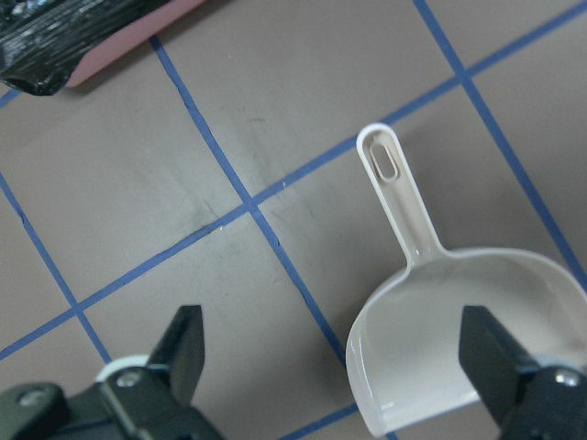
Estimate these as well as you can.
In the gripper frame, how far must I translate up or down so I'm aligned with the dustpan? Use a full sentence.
In the end effector frame, the vertical misalignment between the approach axis and the dustpan is 17.6 centimeters down.
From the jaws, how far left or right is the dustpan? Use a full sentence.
Measured sideways from the fingers, the position of the dustpan is 9.1 centimeters to the right.
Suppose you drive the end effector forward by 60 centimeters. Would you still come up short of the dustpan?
no
